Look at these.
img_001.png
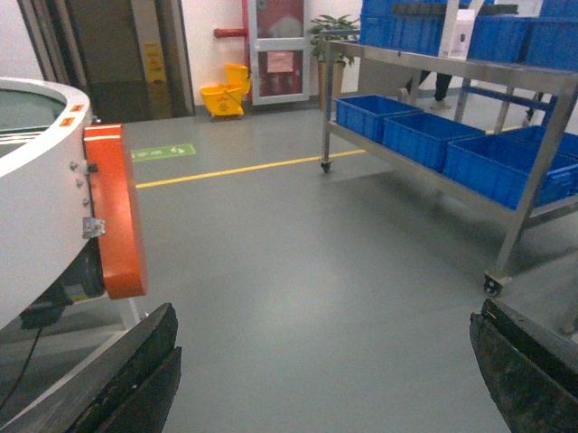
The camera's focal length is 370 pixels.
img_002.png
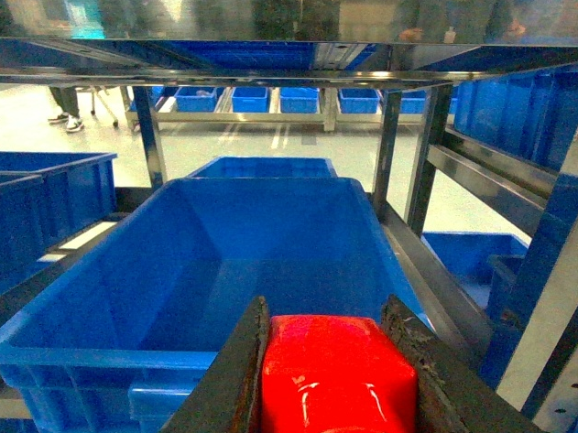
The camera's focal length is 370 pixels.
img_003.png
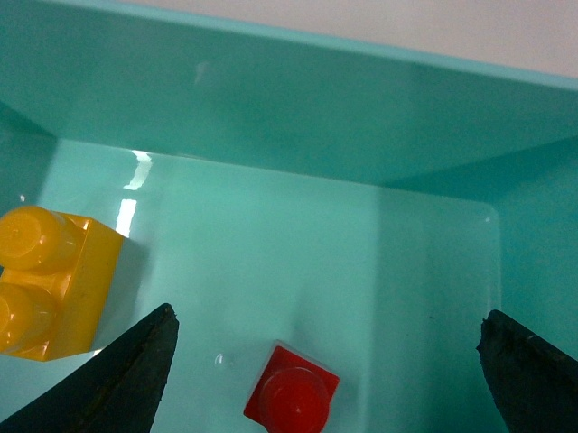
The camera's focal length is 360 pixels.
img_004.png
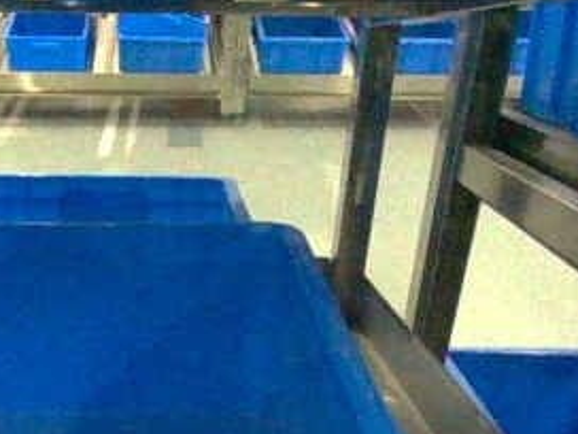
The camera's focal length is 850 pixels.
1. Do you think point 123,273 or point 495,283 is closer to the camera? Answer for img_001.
Point 123,273 is closer to the camera.
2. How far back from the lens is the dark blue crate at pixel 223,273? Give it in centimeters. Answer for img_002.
Depth: 66.2 cm.
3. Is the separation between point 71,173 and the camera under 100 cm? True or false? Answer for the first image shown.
true
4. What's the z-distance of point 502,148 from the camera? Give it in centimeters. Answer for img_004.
The camera is 103.7 cm from point 502,148.
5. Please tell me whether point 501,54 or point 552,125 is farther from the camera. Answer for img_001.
The more distant is point 501,54.
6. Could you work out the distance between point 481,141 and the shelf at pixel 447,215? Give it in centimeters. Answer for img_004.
Roughly 9.1 cm.
